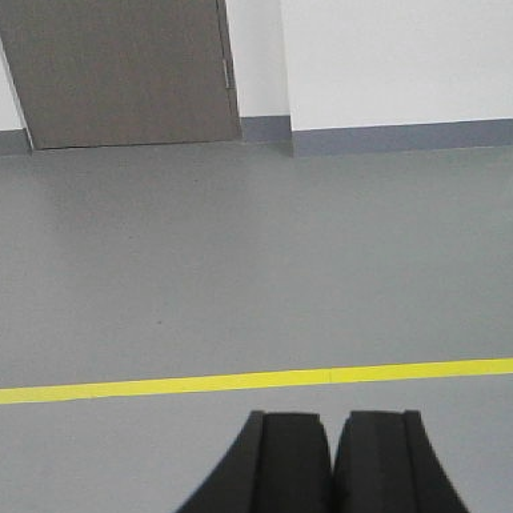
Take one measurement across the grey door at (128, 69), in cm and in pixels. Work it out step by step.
Real size ≈ 92.5 cm
Edges: (13, 74), (232, 65)
Size in the image = √((232 - 13)² + (74 - 65)²) = 219 px
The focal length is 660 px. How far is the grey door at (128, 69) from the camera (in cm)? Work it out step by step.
Distance = focal length · real size / size in the image = 660 · 92.5 / 219 = 278.8 cm
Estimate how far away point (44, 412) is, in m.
1.48
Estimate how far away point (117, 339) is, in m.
1.71
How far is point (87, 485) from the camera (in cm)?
129.0
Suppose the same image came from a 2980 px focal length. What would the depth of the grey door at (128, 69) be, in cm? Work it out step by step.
Distance = focal length · real size / size in the image = 2980 · 92.5 / 219 = 1258.7 cm
